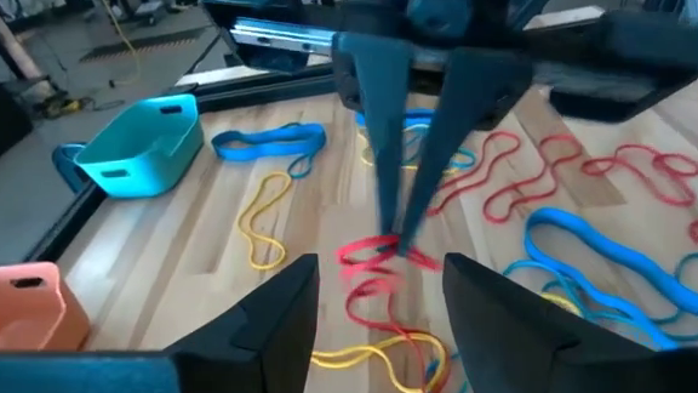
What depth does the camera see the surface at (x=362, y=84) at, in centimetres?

14.5 centimetres.

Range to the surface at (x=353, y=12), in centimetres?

14.6 centimetres.

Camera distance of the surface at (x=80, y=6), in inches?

196.8 inches.

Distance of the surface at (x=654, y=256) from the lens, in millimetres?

278 millimetres.

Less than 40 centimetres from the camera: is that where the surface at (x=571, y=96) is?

Yes.

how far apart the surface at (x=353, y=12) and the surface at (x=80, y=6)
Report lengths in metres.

6.377 metres.

